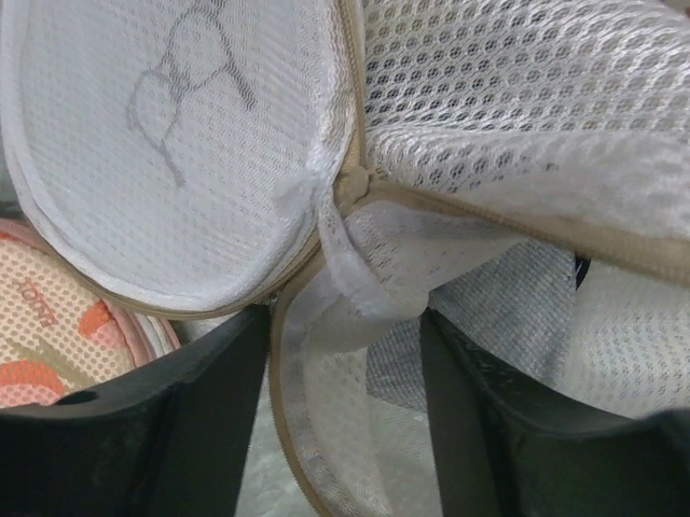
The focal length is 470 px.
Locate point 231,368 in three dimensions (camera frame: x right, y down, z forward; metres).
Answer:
(-0.026, 0.025, 0.108)

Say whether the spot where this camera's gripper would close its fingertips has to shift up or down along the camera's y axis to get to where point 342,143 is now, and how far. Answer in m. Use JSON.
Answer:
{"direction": "up", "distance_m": 0.047}

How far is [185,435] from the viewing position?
81mm

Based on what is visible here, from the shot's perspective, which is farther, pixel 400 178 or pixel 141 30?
pixel 141 30

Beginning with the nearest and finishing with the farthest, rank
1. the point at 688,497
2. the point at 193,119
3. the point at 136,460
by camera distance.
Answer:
the point at 688,497, the point at 136,460, the point at 193,119

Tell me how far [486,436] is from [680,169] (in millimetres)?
59

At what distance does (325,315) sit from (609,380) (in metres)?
0.112

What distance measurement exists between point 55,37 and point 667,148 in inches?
6.97

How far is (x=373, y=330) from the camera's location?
5.10 inches

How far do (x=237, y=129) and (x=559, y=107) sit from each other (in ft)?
0.278

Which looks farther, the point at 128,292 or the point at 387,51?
the point at 128,292

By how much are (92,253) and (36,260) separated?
3.9 centimetres

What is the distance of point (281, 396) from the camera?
0.138 meters

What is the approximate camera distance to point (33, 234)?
18.6 cm

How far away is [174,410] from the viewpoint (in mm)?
76

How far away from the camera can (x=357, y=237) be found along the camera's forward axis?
11.3cm

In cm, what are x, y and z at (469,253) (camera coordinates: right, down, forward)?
(3.0, -0.1, 11.2)

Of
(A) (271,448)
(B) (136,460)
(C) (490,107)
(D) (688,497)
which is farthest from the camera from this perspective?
(A) (271,448)

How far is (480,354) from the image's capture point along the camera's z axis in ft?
0.331

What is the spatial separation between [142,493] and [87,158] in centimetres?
12.6

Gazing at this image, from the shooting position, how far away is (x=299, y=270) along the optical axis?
0.126 metres

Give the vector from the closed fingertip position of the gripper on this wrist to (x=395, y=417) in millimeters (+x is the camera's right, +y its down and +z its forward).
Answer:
(20, 43, 31)

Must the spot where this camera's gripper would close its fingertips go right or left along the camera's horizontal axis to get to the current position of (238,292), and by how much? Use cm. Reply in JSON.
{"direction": "left", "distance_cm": 3.0}

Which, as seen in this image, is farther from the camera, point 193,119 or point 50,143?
point 50,143

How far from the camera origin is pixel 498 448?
62mm

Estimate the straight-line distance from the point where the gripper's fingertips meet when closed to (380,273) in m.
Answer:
0.040

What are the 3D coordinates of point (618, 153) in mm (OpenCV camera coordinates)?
(51, -20, 85)
